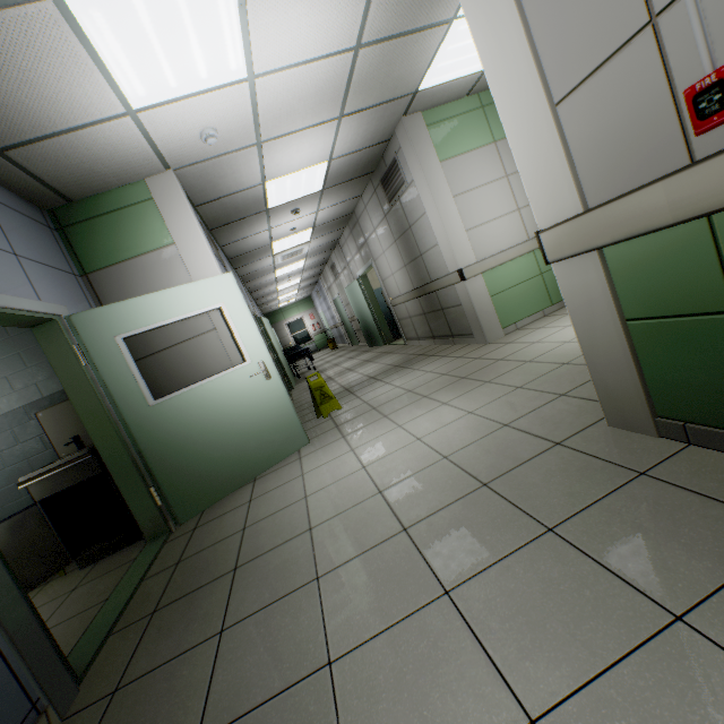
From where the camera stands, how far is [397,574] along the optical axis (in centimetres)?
161

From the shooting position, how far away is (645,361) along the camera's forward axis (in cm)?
168

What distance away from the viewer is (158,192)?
381cm

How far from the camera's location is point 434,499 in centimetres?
205

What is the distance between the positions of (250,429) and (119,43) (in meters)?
3.07

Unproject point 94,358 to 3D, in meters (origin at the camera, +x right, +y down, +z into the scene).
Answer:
(-2.25, -0.03, 3.04)

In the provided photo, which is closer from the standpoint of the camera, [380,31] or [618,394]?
[618,394]

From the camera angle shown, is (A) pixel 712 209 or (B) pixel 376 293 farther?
(B) pixel 376 293

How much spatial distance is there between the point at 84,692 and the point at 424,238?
5.78 m

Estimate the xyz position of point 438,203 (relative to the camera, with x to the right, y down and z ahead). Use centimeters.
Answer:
(105, -219, 499)

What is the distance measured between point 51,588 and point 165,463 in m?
1.43

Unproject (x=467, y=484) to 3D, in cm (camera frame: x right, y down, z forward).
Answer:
(60, 70, 205)

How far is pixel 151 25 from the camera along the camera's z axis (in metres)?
2.28

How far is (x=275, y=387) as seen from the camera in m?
3.90

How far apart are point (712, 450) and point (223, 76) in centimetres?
397

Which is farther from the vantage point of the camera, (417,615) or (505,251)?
(505,251)

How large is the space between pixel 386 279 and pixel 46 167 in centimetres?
602

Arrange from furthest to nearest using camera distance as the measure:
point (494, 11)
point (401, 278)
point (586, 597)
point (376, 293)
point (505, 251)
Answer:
point (376, 293)
point (401, 278)
point (505, 251)
point (494, 11)
point (586, 597)

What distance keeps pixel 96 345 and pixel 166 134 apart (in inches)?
78.4

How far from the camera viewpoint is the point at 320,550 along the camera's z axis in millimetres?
2033

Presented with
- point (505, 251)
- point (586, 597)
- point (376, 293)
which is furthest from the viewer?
point (376, 293)

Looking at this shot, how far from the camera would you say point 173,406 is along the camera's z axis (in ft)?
10.9

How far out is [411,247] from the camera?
6270 mm
